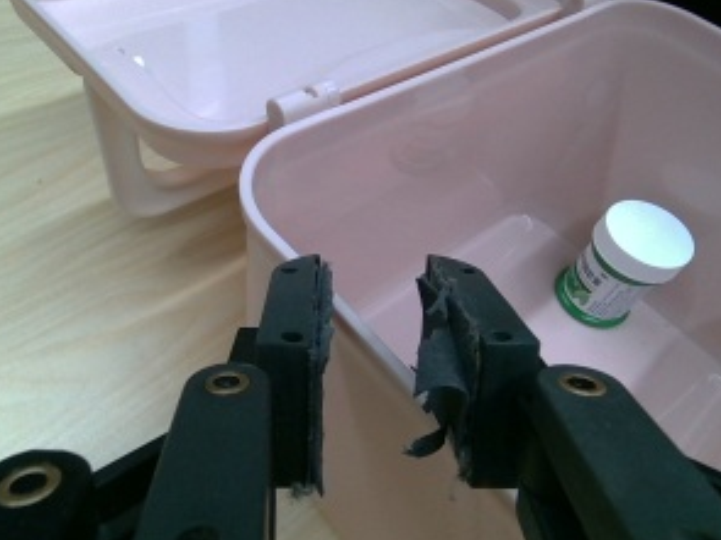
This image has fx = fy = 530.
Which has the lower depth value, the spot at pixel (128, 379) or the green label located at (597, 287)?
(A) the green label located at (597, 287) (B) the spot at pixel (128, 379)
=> B
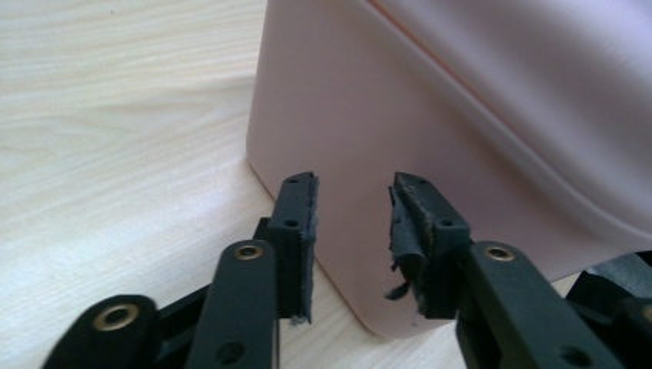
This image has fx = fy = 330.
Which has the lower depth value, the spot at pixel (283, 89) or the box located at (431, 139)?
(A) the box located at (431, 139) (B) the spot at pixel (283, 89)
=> A
